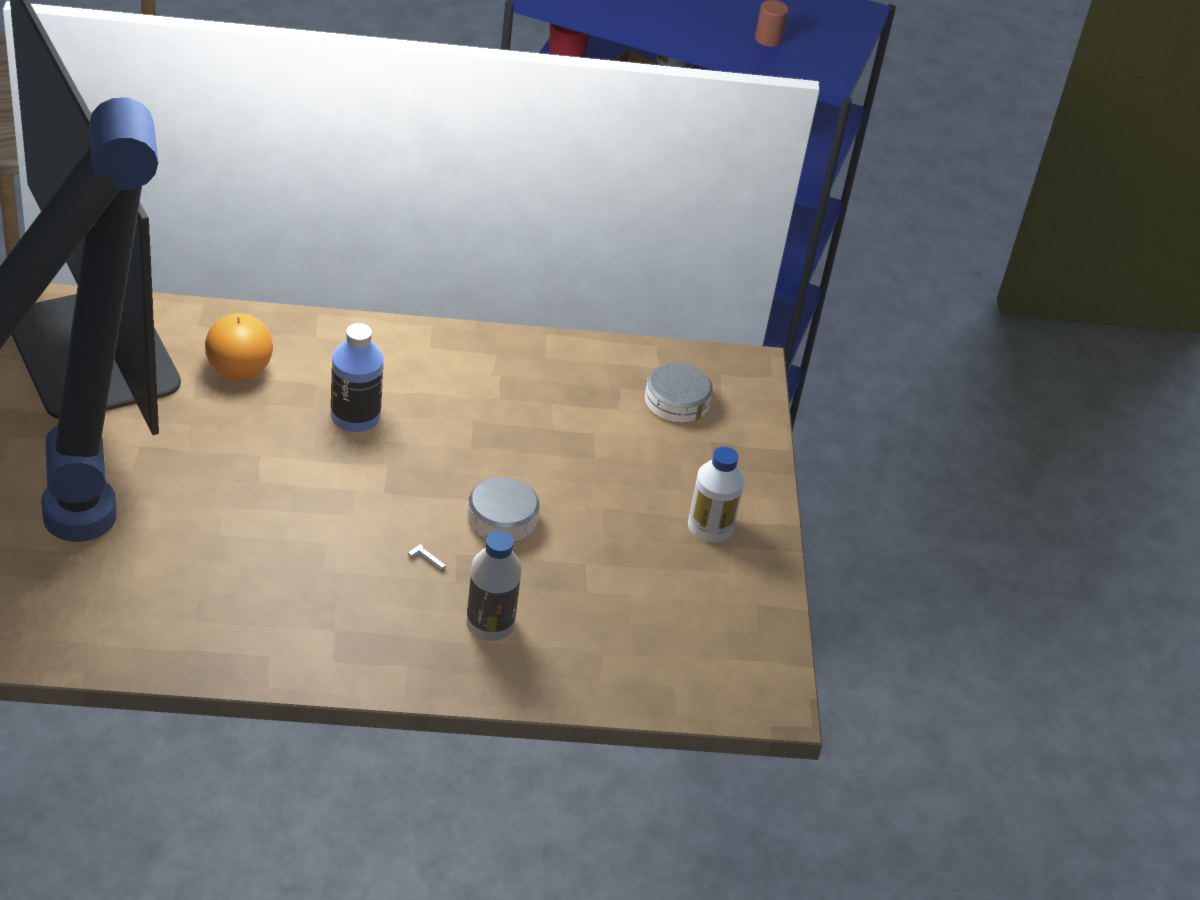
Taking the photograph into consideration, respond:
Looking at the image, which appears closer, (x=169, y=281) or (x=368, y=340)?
(x=368, y=340)

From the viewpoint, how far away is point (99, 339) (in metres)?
2.18

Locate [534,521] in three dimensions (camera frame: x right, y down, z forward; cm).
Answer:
(-7.8, 8.5, 244.1)

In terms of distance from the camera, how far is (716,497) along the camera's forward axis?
242.9 cm

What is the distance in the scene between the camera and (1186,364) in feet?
14.29

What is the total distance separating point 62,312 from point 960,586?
1.84 meters

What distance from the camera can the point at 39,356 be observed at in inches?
101.12

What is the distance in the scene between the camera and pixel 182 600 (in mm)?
2319

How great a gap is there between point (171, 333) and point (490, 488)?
1.645 ft

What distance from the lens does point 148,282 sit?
87.74 inches

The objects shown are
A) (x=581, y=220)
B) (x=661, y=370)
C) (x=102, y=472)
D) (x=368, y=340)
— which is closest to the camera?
(x=102, y=472)

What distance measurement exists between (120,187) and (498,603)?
615 millimetres

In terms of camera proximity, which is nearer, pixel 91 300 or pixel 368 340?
pixel 91 300

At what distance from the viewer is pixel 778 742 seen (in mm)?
2271

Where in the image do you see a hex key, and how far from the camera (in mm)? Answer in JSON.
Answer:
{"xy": [427, 557], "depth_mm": 2401}

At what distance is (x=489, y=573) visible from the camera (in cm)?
226.1

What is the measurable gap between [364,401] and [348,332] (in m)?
0.09

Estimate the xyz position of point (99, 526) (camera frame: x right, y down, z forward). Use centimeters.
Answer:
(-57.6, 8.8, 235.8)
